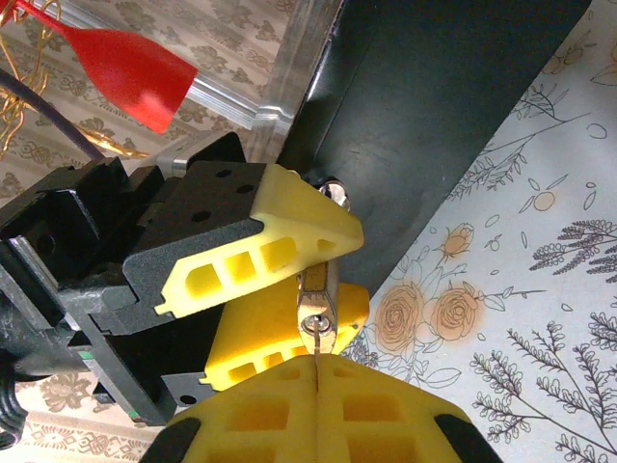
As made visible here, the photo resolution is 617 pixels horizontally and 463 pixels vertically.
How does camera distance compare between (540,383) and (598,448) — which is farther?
(540,383)

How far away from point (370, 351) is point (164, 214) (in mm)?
160

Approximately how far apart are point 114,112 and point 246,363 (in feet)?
2.395

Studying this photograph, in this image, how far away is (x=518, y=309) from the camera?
155 mm

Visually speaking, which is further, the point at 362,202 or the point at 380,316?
the point at 380,316

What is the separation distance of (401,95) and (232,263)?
0.092 meters

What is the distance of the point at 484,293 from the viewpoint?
0.567ft

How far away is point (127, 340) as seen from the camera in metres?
0.119

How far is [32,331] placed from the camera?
122 mm

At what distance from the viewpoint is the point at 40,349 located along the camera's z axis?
0.124 meters

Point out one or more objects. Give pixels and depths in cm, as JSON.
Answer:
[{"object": "small brass padlock", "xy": [316, 307], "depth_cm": 11.3}, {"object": "dark blue painted box", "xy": [424, 106], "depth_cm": 14.9}]

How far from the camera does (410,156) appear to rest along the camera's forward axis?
6.39 inches

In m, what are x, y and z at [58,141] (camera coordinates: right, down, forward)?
(-0.449, -0.159, 0.660)

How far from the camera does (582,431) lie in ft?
0.394

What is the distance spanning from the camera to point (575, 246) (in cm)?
14.5

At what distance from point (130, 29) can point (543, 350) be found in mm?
807

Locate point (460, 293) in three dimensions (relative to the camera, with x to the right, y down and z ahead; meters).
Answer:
(0.074, 0.031, 0.185)

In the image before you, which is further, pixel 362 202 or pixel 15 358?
pixel 362 202
